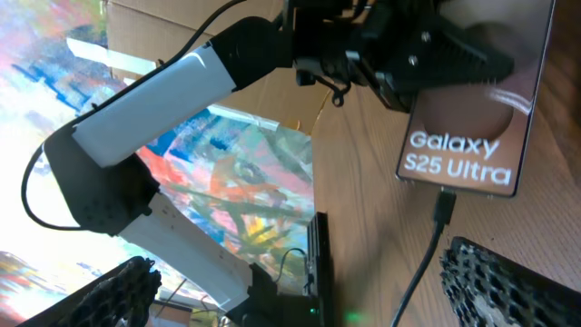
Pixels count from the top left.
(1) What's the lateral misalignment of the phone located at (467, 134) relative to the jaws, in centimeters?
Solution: 11.9 to the right
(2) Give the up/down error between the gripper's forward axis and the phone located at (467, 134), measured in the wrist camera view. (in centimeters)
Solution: 0.6 up
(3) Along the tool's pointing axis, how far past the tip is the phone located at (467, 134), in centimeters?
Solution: 11.5
